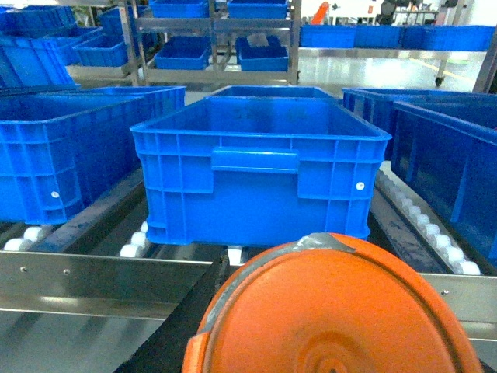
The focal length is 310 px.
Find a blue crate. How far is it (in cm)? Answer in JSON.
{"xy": [242, 171], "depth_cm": 37.1}
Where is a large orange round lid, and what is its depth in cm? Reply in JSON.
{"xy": [363, 295], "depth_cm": 9.1}
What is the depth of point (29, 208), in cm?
47.4
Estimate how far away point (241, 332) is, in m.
0.081
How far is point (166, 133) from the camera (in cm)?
37.0
